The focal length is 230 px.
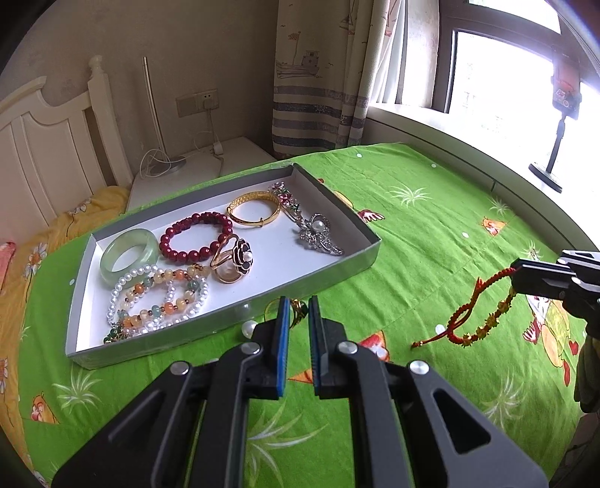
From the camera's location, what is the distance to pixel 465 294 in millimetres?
179

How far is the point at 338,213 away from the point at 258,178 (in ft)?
0.384

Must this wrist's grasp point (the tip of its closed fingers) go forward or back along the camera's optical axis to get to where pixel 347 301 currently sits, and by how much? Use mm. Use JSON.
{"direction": "forward", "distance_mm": 53}

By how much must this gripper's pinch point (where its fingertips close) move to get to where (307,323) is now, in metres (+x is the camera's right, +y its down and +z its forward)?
(0.007, 0.023, 0.039)

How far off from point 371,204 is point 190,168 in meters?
0.683

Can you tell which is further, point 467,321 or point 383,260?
point 383,260

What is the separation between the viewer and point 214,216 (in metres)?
0.248

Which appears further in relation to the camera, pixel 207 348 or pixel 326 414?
pixel 207 348

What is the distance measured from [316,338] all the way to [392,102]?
79.0cm

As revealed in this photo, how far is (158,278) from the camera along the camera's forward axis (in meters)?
0.177

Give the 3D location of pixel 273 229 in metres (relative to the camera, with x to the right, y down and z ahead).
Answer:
(-0.027, -0.019, 0.245)

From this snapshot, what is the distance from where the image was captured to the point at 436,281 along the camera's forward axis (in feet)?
0.627

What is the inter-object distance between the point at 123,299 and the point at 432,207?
0.380 m

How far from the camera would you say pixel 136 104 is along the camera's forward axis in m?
0.605

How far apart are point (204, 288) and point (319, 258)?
0.108 metres

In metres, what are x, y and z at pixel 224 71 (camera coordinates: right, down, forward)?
(-0.308, -0.719, 0.709)

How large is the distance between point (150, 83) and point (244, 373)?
947 mm

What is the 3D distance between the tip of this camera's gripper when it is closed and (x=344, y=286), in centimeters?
7.5

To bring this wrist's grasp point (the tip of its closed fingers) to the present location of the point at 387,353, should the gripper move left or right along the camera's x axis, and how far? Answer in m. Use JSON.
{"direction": "right", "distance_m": 0.065}

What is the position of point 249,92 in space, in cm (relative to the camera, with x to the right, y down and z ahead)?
(-21.4, -66.9, 82.7)

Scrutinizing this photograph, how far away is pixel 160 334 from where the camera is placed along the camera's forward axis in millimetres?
133

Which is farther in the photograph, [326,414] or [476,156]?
[476,156]

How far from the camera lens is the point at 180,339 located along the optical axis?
0.146m

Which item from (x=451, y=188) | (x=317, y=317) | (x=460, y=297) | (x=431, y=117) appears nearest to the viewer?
(x=317, y=317)

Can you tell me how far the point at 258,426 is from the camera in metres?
0.114

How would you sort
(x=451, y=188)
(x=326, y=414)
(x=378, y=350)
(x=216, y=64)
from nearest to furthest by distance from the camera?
(x=326, y=414) < (x=378, y=350) < (x=451, y=188) < (x=216, y=64)

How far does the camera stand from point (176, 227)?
0.239 meters
